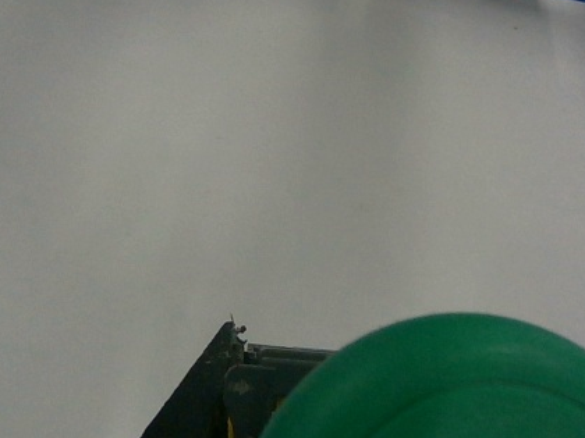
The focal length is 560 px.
Out of the spot at (174, 50) and the spot at (95, 230), closest to the camera is the spot at (95, 230).
Out of the spot at (46, 363) and the spot at (517, 167), closest to the camera is the spot at (46, 363).
Out of the spot at (156, 167) and the spot at (252, 0), closest to the camera is the spot at (156, 167).
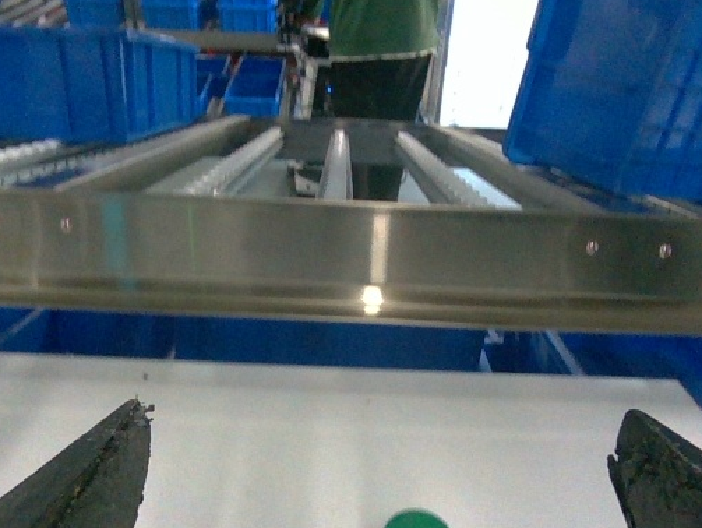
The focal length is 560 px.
Out of the spot at (102, 456) and the spot at (166, 372), closest to the camera is the spot at (102, 456).
Out of the spot at (170, 418) and the spot at (30, 497), closest to the camera is the spot at (30, 497).
